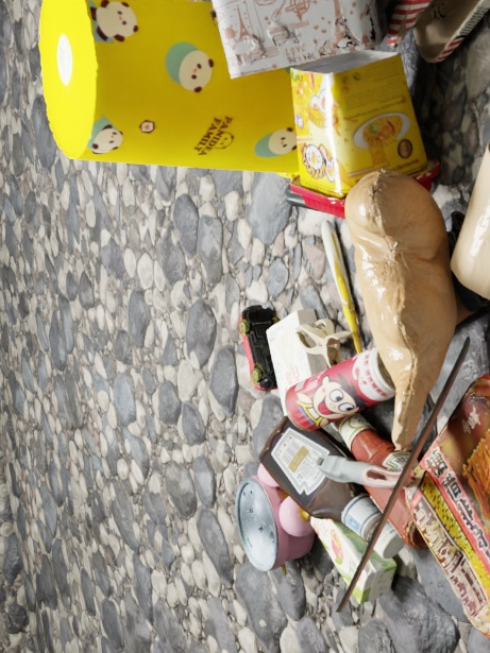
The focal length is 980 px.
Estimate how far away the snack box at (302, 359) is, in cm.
112.8
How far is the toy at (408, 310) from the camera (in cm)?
79.4
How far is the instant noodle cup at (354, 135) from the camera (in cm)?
86.8
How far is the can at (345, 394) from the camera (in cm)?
98.9
